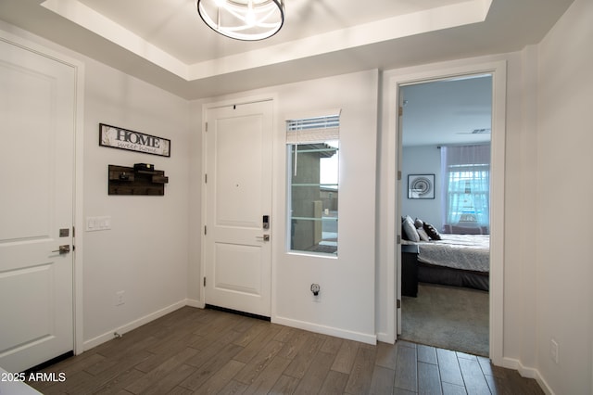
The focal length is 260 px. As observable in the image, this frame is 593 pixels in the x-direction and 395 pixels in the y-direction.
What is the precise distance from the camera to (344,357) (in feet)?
7.32

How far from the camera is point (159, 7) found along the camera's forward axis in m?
1.92

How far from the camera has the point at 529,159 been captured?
2.07 meters

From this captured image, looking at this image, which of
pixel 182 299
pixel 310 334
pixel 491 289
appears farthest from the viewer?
pixel 182 299

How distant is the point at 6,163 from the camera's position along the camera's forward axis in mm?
1841

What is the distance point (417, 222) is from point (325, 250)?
321cm

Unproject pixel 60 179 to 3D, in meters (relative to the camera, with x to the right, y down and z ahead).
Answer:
(-1.89, -0.14, 2.12)

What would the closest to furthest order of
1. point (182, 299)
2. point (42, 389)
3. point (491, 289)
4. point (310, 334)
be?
point (42, 389), point (491, 289), point (310, 334), point (182, 299)

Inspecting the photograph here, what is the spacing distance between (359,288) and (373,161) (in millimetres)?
1192

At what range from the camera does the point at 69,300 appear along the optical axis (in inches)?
85.4

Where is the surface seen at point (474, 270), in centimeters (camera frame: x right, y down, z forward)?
(263, 107, 390)

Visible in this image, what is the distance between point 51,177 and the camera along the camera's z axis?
207 centimetres

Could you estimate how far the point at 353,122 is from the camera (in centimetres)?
252

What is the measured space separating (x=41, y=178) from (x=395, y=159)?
290cm

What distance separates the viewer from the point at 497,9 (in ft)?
5.46

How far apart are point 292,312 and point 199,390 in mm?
1120

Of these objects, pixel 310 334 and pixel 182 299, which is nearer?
pixel 310 334

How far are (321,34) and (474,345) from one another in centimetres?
309

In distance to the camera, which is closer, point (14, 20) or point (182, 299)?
point (14, 20)

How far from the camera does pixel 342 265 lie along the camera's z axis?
254 centimetres

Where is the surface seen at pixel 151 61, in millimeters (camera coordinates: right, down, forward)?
(-1310, -1226, 2389)

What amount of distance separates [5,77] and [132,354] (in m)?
2.28
